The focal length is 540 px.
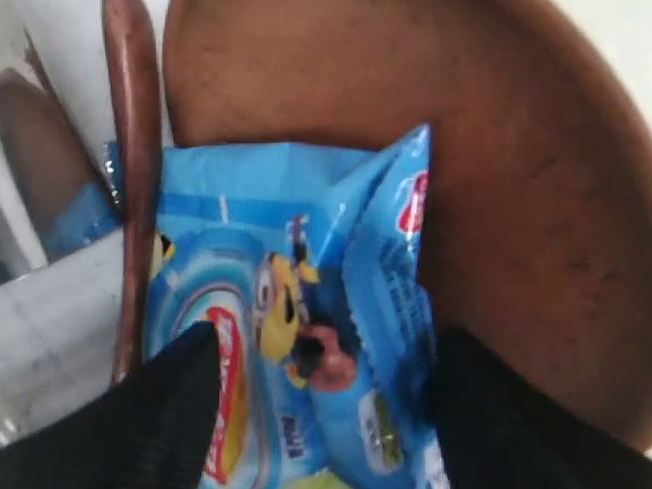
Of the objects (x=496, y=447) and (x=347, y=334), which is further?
(x=347, y=334)

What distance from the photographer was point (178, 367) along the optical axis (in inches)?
3.68

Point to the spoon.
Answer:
(136, 172)

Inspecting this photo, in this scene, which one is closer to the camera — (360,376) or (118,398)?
(118,398)

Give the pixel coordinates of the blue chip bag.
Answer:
(282,349)

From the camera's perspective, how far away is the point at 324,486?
12.0 cm

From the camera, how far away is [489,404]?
0.291 ft

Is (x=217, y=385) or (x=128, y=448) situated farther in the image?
(x=217, y=385)

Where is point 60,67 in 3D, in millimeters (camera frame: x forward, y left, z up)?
(169, 83, 55)

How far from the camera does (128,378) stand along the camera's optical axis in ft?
0.293

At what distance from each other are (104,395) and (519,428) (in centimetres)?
6.1

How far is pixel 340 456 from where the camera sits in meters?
0.119

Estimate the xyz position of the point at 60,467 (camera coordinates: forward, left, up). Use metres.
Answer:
(0.062, 0.030, -0.025)

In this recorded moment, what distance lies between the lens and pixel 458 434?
103 mm

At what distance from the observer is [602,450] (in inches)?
2.90

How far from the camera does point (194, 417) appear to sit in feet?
0.323

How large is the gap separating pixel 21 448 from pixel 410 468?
0.073m

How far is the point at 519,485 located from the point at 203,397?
5.6 cm

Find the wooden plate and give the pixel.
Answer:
[492, 149]
